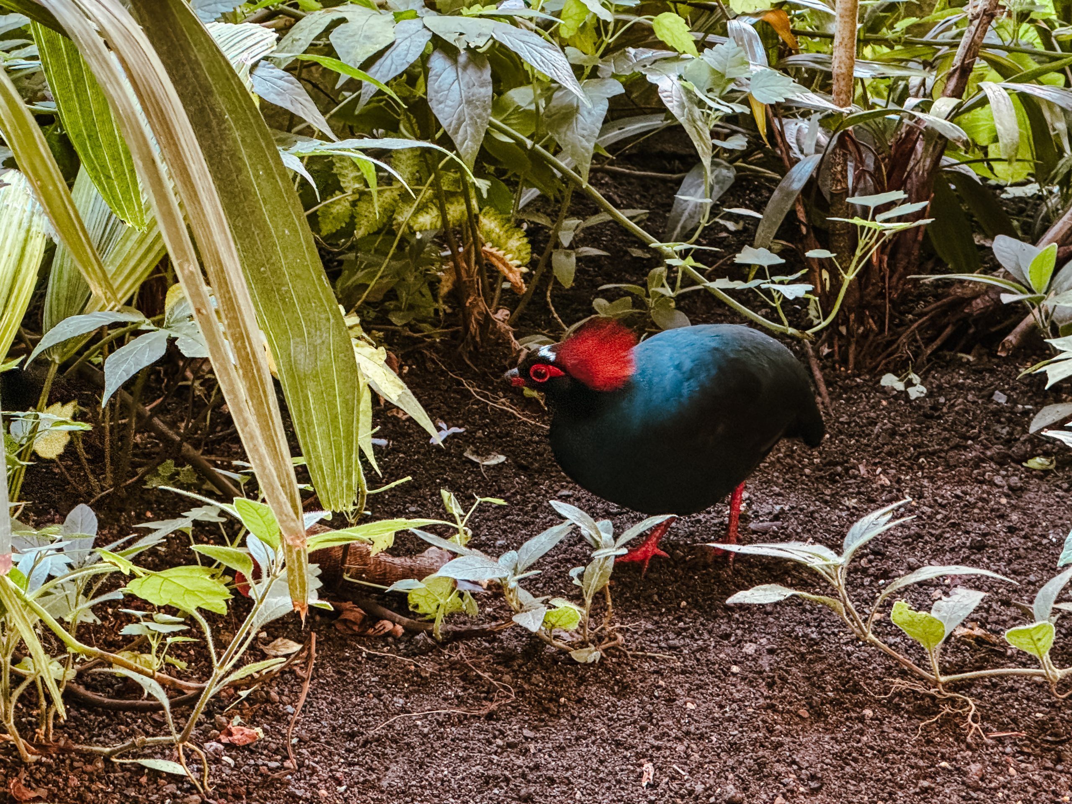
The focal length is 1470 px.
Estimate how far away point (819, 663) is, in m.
1.203
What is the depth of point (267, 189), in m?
0.707
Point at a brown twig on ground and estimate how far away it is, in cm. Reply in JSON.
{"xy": [168, 436], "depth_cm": 130.1}
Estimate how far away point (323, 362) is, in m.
0.721
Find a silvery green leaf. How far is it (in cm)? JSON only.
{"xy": [936, 573], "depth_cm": 108.1}
